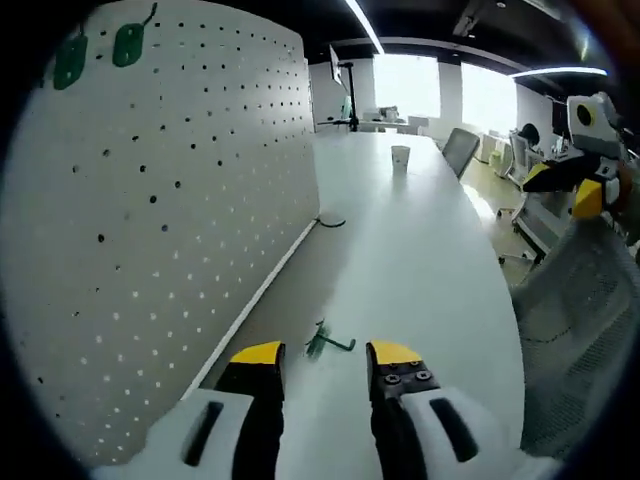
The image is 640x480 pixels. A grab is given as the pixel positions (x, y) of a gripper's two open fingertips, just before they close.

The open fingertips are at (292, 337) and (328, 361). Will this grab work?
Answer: Yes

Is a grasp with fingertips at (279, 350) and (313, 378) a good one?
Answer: No

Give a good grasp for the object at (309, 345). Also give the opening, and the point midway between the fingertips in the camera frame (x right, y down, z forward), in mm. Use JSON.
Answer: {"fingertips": [[295, 363], [337, 318]], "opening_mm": 71, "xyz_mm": [-6, 102, 210]}

